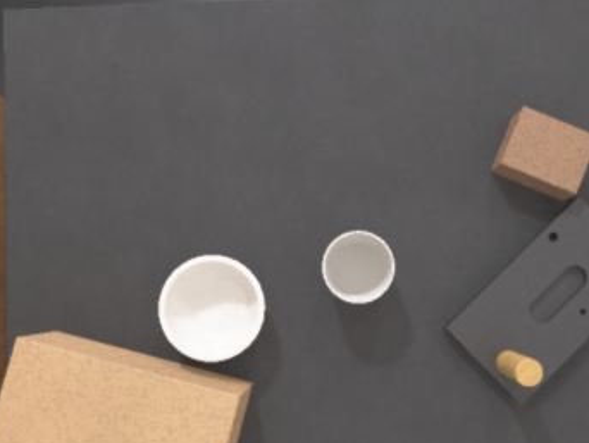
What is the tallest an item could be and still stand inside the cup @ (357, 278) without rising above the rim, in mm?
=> 54 millimeters
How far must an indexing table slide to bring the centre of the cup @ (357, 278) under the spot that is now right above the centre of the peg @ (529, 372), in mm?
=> 167 millimeters
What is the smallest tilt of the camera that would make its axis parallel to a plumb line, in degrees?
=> 8°
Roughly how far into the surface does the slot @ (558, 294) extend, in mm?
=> 8 millimeters
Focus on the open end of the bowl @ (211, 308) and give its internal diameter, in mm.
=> 86 millimeters
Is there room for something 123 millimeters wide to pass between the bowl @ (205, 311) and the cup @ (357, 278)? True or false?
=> false
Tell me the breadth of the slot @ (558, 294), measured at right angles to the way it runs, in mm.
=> 24 millimeters
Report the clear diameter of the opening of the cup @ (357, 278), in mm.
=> 60 millimeters
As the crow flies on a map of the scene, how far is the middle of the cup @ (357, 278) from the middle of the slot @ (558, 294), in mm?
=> 191 millimeters
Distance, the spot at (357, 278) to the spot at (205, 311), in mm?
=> 150 millimeters
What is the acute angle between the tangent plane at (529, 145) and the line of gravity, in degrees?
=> 90°
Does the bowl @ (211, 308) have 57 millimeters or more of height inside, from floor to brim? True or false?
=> false
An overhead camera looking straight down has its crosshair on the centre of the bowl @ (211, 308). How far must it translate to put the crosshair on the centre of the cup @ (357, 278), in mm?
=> 137 millimeters
